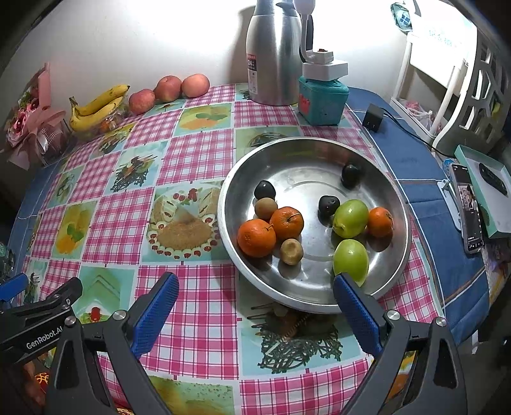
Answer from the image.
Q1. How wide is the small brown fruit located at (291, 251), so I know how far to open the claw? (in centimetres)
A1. Around 2.4 centimetres across.

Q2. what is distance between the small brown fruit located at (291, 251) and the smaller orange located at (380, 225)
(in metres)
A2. That's roughly 0.111 metres.

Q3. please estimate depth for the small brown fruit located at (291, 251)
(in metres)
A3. I'd say 0.190 metres.

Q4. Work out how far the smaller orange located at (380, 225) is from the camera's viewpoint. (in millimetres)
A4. 192 millimetres.

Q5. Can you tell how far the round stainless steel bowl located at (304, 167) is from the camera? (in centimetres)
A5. I'd estimate 27.3 centimetres.

